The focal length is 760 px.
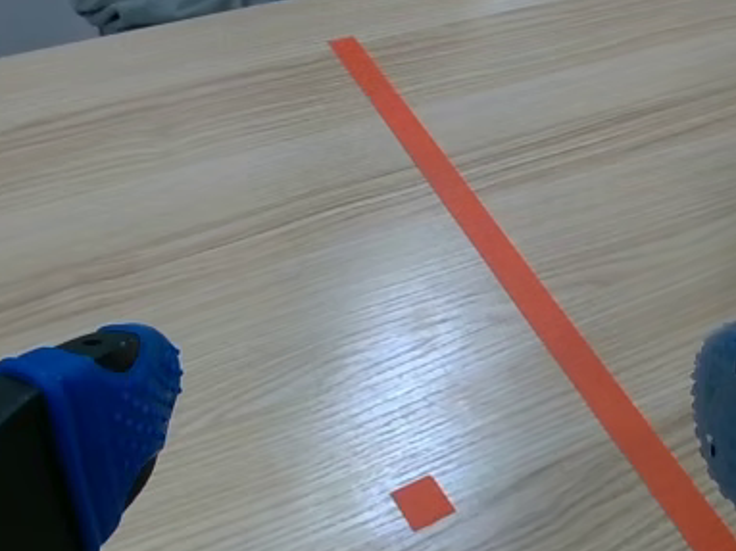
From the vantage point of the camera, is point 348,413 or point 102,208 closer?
point 348,413

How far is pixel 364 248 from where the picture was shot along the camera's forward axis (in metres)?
0.403

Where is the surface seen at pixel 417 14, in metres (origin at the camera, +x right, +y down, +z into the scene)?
(0.036, -0.188, 0.556)

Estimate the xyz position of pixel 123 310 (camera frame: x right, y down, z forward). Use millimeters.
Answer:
(-120, 18, 373)

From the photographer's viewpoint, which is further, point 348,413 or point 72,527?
point 348,413

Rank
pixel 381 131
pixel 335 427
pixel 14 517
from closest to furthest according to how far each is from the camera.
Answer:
pixel 14 517, pixel 335 427, pixel 381 131

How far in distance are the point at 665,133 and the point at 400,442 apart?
27.8 centimetres

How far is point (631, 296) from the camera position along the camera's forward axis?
0.386 m

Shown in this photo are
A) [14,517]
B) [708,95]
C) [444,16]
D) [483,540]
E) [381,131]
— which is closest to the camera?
[14,517]

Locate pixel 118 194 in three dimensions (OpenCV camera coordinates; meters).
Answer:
(-0.139, -0.044, 0.427)

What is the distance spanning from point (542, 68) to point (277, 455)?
0.332 metres

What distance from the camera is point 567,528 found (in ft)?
0.990

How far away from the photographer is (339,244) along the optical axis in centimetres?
40.5

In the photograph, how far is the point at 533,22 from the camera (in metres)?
0.554

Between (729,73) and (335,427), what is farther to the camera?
(729,73)

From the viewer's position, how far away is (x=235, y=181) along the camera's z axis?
43.6 cm

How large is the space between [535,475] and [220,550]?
0.442 ft

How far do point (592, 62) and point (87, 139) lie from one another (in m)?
0.333

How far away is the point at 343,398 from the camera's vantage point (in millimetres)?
342

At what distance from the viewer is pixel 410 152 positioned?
455mm

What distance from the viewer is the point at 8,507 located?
8.4 cm

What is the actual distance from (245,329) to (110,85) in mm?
219

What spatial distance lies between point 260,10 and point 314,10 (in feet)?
0.126
